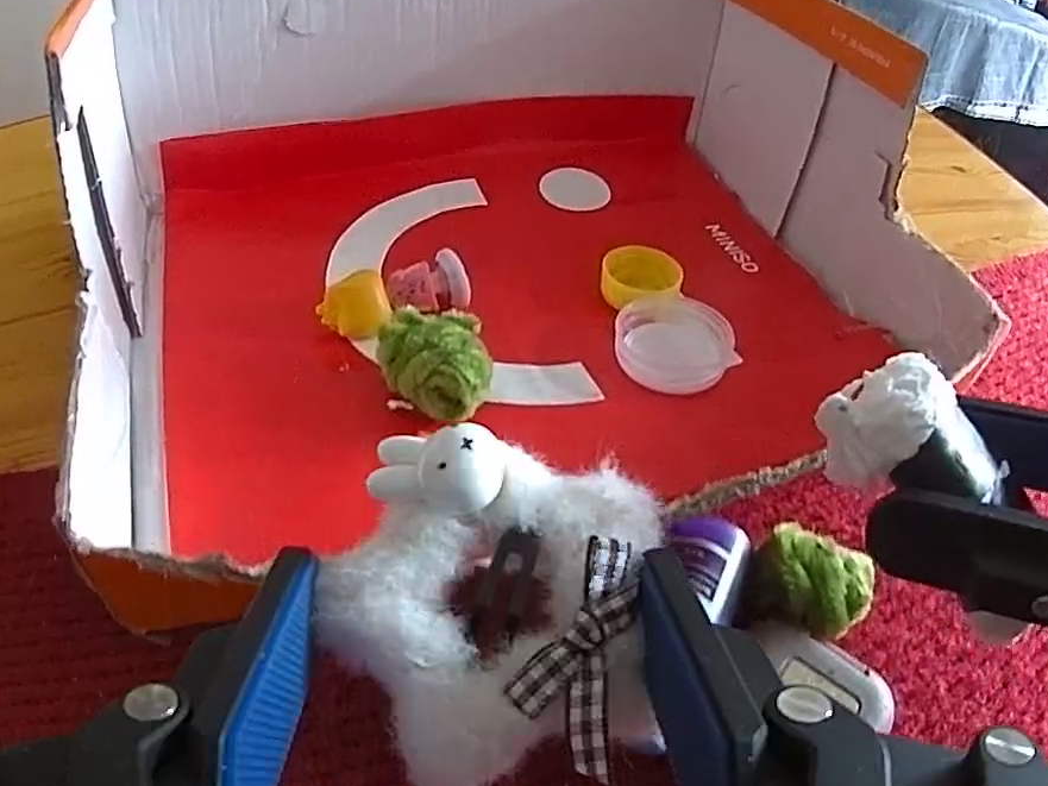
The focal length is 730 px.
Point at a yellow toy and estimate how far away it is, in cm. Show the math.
Location: (352, 303)
Opposite edges: (319, 319), (387, 296)
Size in the image = sqrt((387 - 319)**2 + (319 - 296)**2) = 72 px
Real size ~ 2.4 cm
Distance from the camera = focal length * real size / size in the image = 730 * 2.4 / 72 = 24.3 cm
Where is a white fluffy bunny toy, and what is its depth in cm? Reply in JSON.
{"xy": [451, 491], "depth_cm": 11.6}
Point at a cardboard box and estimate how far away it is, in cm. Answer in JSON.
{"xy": [267, 35], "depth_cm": 26.3}
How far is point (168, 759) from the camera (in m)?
0.069
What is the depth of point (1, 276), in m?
0.262
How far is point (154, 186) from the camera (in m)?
0.285
